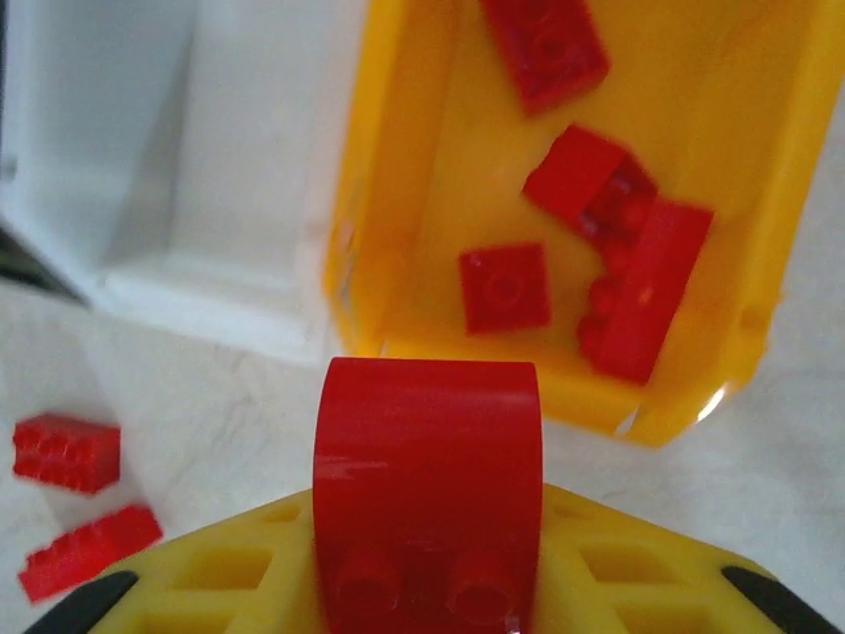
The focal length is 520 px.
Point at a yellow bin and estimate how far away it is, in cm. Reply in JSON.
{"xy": [354, 225], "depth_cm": 15.1}
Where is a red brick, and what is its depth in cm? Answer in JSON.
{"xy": [425, 476], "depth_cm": 7.0}
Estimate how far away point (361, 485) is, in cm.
7.1
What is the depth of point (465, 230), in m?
0.219
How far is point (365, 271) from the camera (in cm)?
16.2
